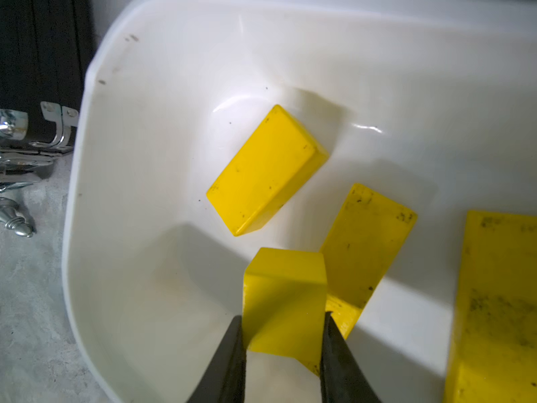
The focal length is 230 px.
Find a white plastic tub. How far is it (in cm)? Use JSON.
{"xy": [498, 141], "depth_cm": 8.6}
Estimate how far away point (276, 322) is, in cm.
8.2
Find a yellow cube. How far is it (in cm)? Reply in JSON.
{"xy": [285, 280], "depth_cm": 7.9}
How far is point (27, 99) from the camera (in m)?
0.160
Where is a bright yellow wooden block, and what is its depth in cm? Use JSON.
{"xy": [281, 155], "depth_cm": 10.7}
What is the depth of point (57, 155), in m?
0.210
